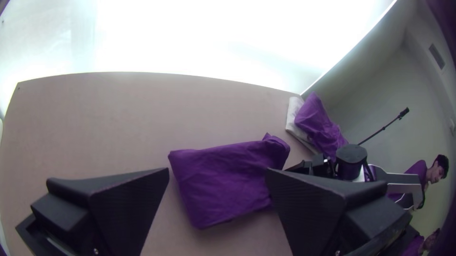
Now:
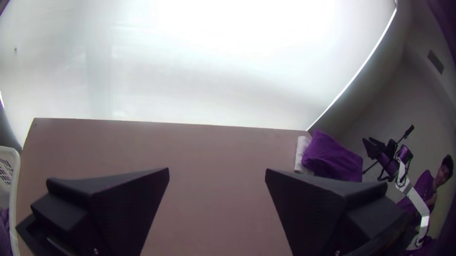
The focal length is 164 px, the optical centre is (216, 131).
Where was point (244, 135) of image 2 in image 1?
[234, 88]
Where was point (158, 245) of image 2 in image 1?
hidden
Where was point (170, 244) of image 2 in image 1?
hidden
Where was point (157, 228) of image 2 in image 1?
hidden
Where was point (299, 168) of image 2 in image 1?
[291, 127]
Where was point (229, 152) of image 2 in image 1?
[217, 102]
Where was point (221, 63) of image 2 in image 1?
[211, 13]
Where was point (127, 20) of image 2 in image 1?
out of view
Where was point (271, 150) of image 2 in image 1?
[262, 107]
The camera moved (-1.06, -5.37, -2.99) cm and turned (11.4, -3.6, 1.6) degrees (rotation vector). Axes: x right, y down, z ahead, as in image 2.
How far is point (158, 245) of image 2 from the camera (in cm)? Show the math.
Same point in image 1: hidden, so can't triangulate
Estimated depth ≈ 25.2 cm
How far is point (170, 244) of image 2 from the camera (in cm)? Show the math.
Same point in image 1: hidden, so can't triangulate
Estimated depth ≈ 26.3 cm
